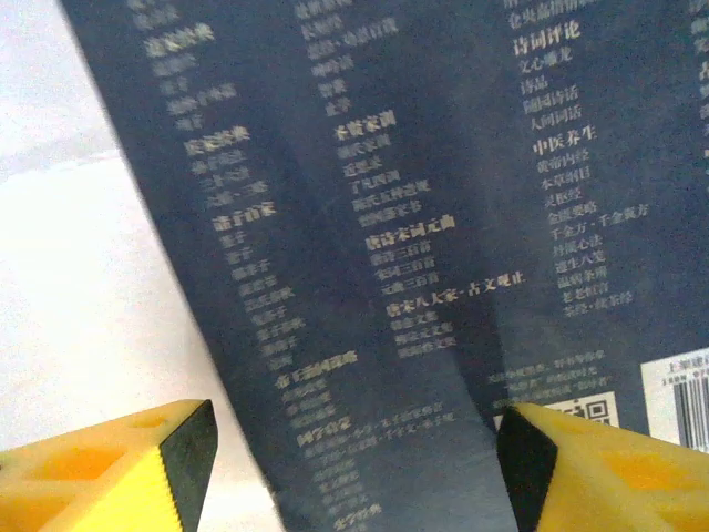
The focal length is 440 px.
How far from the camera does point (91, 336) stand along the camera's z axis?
102 millimetres

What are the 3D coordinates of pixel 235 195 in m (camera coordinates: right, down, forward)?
(-0.021, -0.013, 0.078)

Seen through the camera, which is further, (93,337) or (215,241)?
(93,337)

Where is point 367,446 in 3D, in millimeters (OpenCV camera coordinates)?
(3, 38, 91)

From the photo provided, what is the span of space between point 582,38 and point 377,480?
9.0 cm

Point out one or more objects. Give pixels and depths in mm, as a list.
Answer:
- dark book [422,223]: 78 mm

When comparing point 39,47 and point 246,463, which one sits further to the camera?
point 246,463

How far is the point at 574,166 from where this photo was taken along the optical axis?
73 mm

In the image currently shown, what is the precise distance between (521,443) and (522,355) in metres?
0.02

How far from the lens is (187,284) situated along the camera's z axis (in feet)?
0.27

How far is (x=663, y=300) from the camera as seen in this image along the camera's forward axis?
8.0 cm

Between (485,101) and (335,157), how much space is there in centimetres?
2.7

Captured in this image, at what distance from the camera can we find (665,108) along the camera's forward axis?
7.1 cm

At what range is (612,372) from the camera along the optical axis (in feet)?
0.28

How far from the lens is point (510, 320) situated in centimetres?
8.3

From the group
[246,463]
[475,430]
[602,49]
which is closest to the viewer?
[602,49]

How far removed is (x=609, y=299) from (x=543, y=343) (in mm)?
14

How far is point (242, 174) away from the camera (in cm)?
7.7
